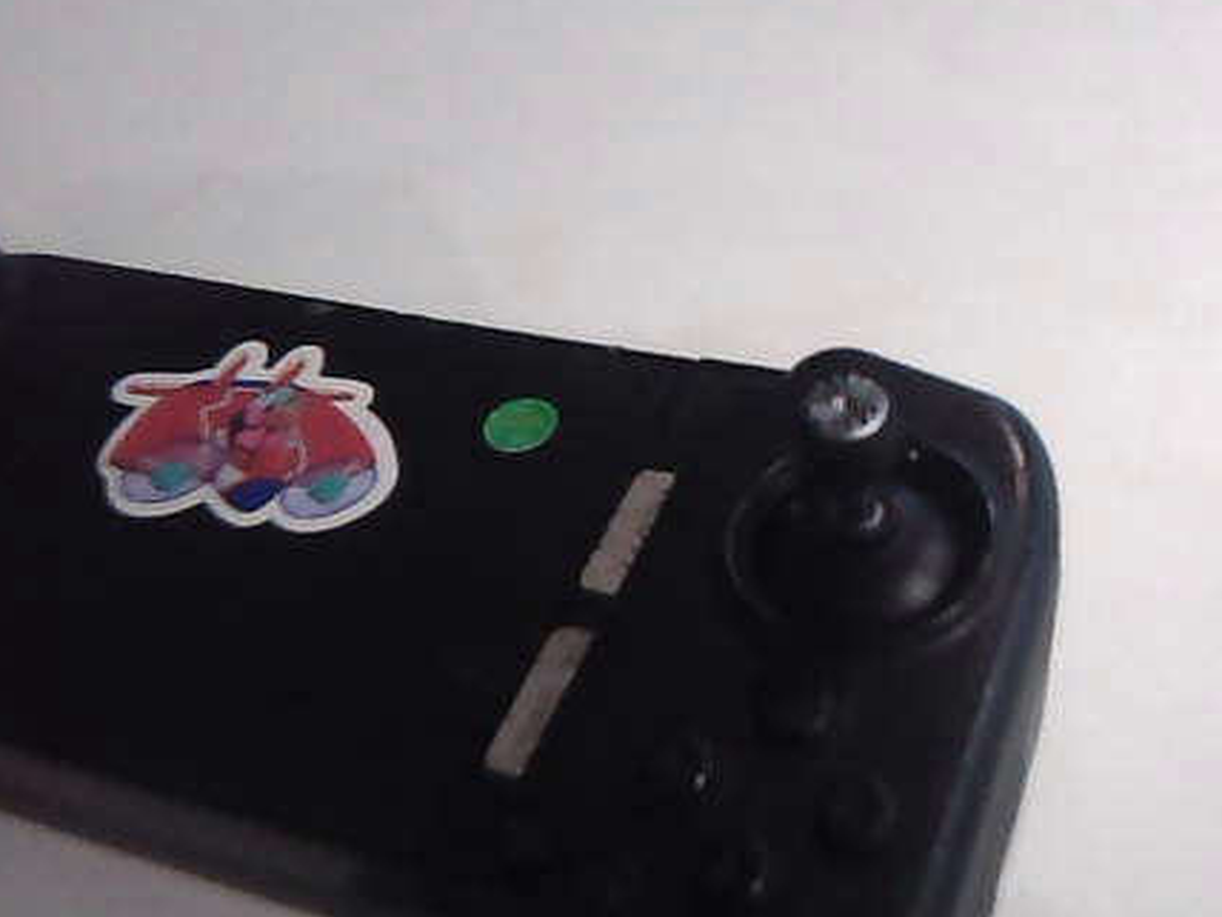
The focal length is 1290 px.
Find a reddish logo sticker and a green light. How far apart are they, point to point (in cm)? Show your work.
Reddish logo sticker: at (246, 438), depth ≈ 17.9 cm
Green light: at (521, 424), depth ≈ 17.3 cm
Gap in the image plane ≈ 3.9 cm
Depth gap = 17.9 − 17.3 = 0.6 cm
Distance = √(gap in the image plane² + depth gap²) = √(3.9² + 0.6²) = 3.9 cm
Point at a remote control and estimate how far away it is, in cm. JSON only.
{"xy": [635, 661], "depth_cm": 13.9}
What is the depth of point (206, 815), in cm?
14.9
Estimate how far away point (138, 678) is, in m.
0.158
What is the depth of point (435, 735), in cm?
14.6
